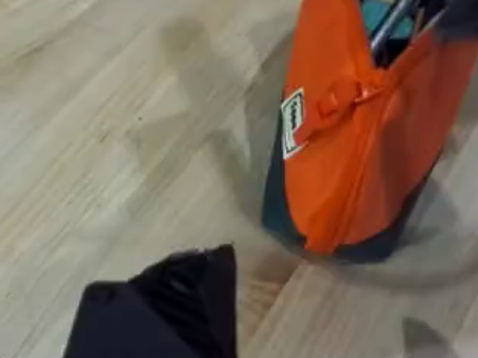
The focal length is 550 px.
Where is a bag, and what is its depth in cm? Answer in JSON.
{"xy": [367, 113], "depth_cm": 25.2}
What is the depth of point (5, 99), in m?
0.36
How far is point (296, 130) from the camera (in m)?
0.30
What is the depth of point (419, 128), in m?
0.28
